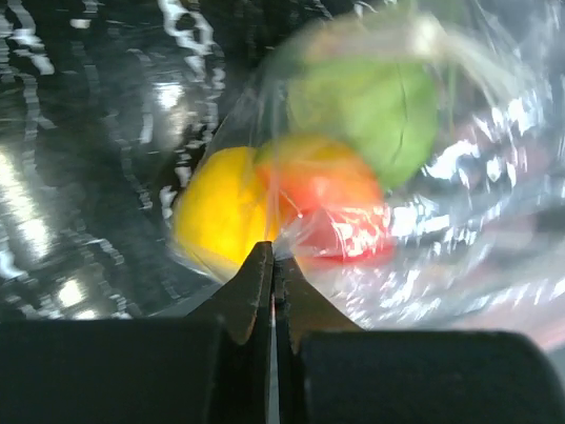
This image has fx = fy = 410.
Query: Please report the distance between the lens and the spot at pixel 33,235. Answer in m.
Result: 0.257
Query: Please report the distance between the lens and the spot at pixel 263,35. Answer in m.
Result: 0.282
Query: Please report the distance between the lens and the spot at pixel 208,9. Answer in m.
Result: 0.264
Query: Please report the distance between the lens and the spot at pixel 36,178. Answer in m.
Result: 0.250
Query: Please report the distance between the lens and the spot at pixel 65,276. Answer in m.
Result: 0.270
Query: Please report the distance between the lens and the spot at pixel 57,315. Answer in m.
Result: 0.274
